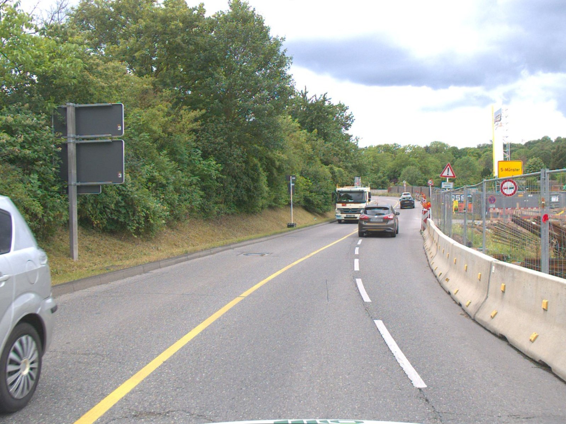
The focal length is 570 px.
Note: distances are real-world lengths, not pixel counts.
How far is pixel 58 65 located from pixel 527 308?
38.0 ft

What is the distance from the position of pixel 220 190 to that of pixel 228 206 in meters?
2.63

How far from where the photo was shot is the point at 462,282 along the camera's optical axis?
9854mm

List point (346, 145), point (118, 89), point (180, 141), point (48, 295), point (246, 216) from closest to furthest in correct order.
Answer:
point (48, 295)
point (118, 89)
point (180, 141)
point (246, 216)
point (346, 145)

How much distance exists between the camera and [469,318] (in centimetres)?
816

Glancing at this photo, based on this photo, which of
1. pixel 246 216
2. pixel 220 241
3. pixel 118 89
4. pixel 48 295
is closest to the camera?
pixel 48 295

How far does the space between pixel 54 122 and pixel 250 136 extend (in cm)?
1547

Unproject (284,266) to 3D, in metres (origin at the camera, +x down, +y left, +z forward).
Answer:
(1.31, -0.03, 14.46)

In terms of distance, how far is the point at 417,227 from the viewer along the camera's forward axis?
3461 centimetres

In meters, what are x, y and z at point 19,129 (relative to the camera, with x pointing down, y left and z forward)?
(-1.75, 5.88, 12.79)

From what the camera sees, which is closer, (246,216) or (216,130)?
(216,130)

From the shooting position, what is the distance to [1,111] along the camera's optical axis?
42.4 ft

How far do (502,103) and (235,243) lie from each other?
31.2m

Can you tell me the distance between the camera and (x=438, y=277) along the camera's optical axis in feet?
40.7

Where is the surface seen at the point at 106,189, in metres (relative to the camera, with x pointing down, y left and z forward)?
(-0.60, 5.00, 16.24)

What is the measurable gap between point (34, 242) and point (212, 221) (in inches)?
817

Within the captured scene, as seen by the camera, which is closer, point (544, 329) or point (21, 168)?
point (544, 329)

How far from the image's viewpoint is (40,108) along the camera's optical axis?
1383cm

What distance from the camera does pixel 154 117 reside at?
20735mm

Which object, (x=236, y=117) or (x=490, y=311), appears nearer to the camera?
(x=490, y=311)

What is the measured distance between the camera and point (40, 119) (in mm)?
13384

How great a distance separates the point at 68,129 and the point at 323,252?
850cm

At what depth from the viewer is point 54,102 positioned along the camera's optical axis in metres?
14.0
